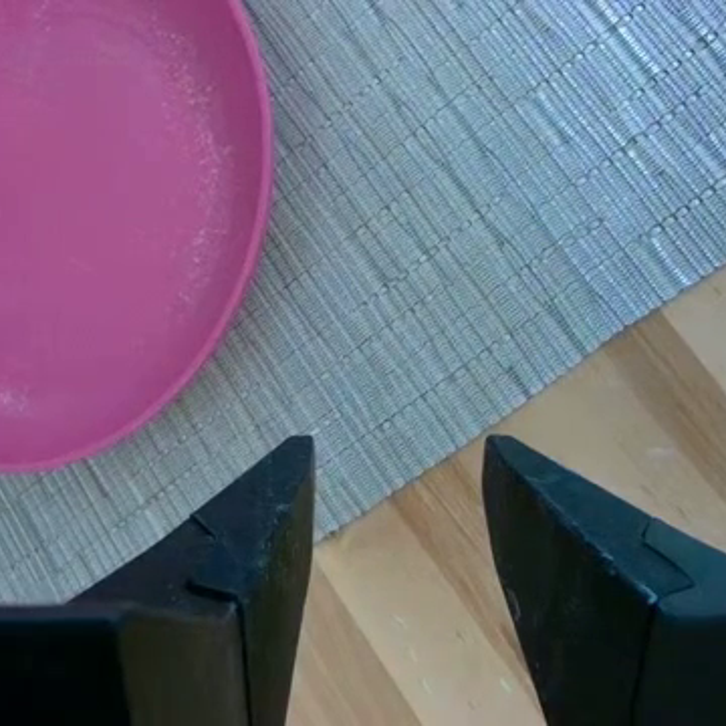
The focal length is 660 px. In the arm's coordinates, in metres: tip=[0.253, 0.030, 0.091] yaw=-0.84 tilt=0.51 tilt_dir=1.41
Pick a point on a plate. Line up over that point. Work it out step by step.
Plate: pixel (29, 160)
Where the gripper would land: (489, 430)
Offset right in the image ≈ -0.162 m
Offset up in the image ≈ 0.094 m
Image right, in the arm's axes = (cos(yaw), sin(yaw)) = (cos(-0.84), sin(-0.84)) = (0.667, -0.745)
Image up, in the arm's axes = (-sin(yaw), cos(yaw)) = (0.745, 0.667)
Move = offset right * image right + offset up * image up = -0.162 * (0.667, -0.745) + 0.094 * (0.745, 0.667) = (-0.038, 0.183) m
Goal = tip + move = (0.253, 0.030) + (-0.038, 0.183) = (0.215, 0.213) m
Length of the move = sqrt((-0.038)^2 + 0.183^2) = 0.187 m
Lined up before the move (within 0.02 m)? 0.187 >= 0.02, so no
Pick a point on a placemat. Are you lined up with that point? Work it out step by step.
Placemat: pixel (549, 150)
Where the gripper would land: (489, 430)
Offset right in the image ≈ 0.018 m
Offset up in the image ≈ 0.083 m
Image right, in the arm's axes = (cos(yaw), sin(yaw)) = (cos(-0.84), sin(-0.84)) = (0.667, -0.745)
Image up, in the arm's axes = (-sin(yaw), cos(yaw)) = (0.745, 0.667)
Move = offset right * image right + offset up * image up = 0.018 * (0.667, -0.745) + 0.083 * (0.745, 0.667) = (0.074, 0.042) m
Goal = tip + move = (0.253, 0.030) + (0.074, 0.042) = (0.327, 0.072) m
Length of the move = sqrt(0.074^2 + 0.042^2) = 0.085 m
Lined up (within 0.02 m)? 0.085 >= 0.02, so no
